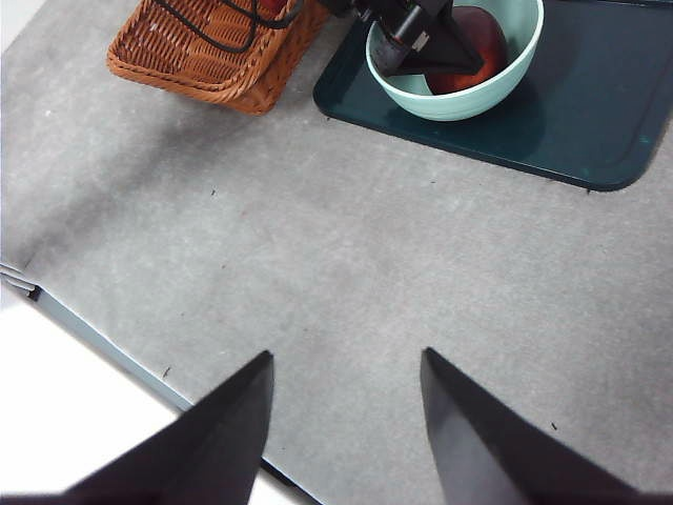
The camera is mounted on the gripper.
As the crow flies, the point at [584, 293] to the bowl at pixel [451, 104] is 0.14 m.
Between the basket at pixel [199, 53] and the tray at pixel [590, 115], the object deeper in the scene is the basket.
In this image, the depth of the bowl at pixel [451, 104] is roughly 0.31 m.
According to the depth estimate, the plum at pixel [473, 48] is 0.32 m from the camera.
